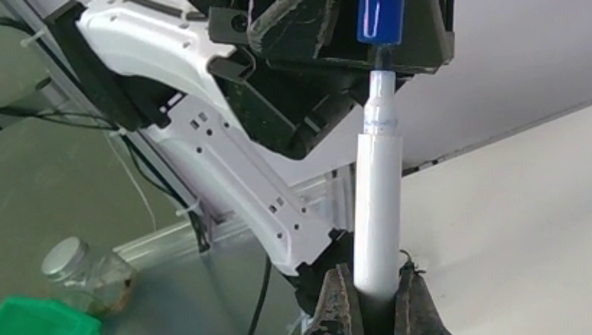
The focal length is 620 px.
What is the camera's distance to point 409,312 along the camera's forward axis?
109mm

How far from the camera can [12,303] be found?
0.972 meters

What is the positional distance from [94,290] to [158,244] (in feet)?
0.424

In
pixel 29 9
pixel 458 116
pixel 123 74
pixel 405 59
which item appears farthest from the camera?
pixel 458 116

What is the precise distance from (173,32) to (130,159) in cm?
58.9

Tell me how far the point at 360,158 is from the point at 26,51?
31.86 inches

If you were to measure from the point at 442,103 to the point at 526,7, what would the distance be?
17.4 cm

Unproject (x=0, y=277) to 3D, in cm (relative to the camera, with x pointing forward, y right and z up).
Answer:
(126.9, -55.5, -21.4)

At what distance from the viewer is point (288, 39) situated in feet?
0.592

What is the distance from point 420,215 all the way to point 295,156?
0.480 metres

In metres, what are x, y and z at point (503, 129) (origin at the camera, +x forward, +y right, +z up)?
(0.912, 0.314, 0.058)

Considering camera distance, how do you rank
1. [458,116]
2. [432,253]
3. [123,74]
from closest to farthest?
[123,74] → [432,253] → [458,116]

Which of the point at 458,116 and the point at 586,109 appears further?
the point at 458,116

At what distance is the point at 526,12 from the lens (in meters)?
0.798

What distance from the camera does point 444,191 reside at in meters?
0.820

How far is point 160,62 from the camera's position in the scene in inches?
17.84

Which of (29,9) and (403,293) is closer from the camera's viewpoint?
(403,293)

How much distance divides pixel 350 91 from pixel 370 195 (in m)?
0.221

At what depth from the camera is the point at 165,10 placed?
45.7cm

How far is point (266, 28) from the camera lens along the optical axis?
175mm

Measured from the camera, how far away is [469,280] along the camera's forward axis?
689mm

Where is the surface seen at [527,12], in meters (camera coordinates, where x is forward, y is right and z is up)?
(0.798, 0.306, 0.205)
